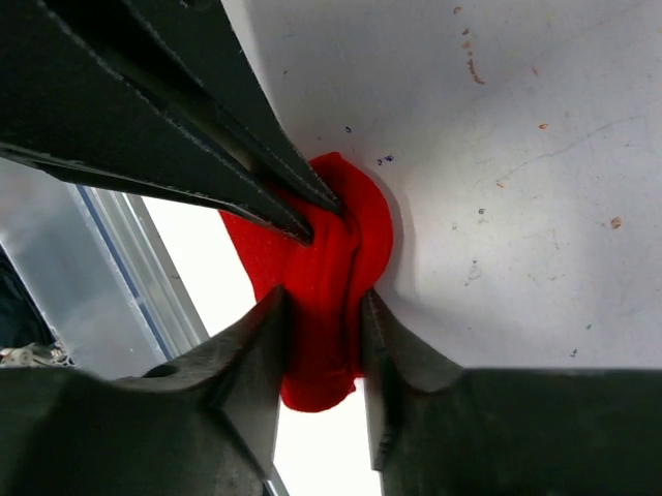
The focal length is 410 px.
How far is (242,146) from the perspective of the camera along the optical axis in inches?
3.65

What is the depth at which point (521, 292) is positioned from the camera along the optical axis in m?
0.115

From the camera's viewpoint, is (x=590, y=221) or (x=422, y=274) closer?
(x=590, y=221)

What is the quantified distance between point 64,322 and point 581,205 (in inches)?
25.39

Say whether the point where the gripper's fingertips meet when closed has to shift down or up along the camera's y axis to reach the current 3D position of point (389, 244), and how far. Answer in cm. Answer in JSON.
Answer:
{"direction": "up", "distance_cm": 1.9}

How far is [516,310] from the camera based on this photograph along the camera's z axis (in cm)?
11.8

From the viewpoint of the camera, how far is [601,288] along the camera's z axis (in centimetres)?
10.1

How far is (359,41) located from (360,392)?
0.464 ft

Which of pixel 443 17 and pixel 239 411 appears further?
pixel 443 17

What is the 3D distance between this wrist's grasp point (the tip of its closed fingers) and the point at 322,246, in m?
0.030

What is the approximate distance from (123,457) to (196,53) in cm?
6.4

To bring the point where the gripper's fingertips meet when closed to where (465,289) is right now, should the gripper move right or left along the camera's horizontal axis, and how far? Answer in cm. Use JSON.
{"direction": "right", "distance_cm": 4.5}

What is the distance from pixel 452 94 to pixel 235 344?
82mm

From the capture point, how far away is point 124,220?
27.6cm

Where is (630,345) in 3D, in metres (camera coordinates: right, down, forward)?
(0.074, 0.025, 0.101)

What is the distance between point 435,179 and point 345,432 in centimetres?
14.7

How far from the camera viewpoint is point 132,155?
70 millimetres

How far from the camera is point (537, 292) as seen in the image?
0.367 feet

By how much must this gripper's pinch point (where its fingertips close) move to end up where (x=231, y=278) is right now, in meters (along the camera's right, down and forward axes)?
(-0.052, -0.001, 0.068)

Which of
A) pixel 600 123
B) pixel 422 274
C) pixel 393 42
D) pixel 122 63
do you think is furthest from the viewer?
pixel 422 274

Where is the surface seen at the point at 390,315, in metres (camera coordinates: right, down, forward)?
(0.014, 0.020, 0.115)

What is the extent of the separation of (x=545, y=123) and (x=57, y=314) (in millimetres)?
659

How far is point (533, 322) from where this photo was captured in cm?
11.6

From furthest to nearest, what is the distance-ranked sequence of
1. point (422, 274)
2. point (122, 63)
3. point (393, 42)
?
point (422, 274)
point (393, 42)
point (122, 63)

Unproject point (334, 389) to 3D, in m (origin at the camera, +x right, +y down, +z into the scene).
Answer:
(-0.002, 0.047, 0.132)

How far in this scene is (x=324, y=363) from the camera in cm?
13.0

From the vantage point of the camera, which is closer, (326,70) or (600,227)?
(600,227)
